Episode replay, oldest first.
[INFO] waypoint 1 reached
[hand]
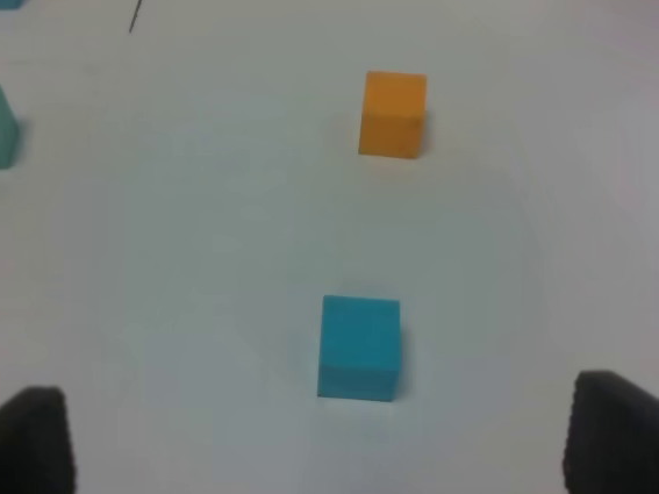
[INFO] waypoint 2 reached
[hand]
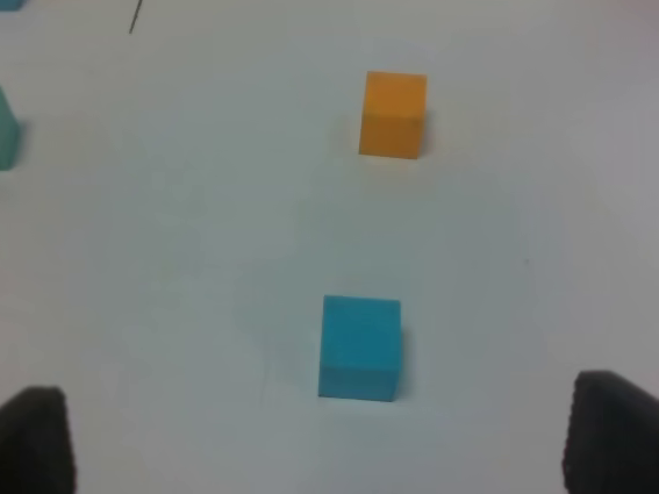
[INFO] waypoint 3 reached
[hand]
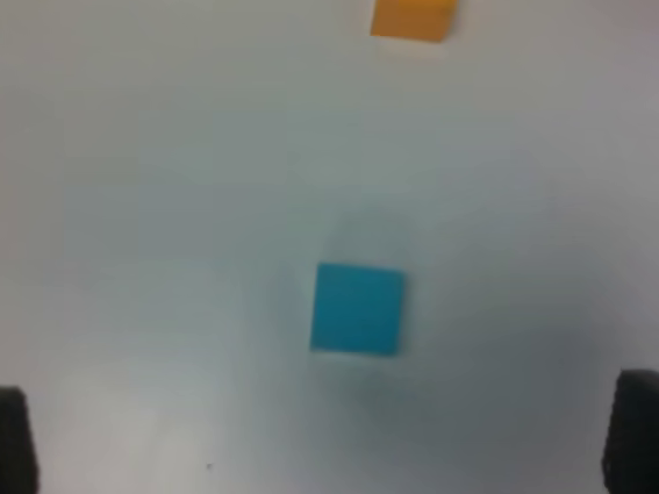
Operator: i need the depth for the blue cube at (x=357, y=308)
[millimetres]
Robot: 334
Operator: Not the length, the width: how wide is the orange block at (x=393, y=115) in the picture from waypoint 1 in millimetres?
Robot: 41
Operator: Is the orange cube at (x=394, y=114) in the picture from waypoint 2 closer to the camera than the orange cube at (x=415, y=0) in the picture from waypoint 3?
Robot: No.
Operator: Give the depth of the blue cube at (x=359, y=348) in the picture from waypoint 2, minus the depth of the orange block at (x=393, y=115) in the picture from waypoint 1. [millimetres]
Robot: -101
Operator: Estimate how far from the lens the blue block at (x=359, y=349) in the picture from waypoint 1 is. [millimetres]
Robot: 360
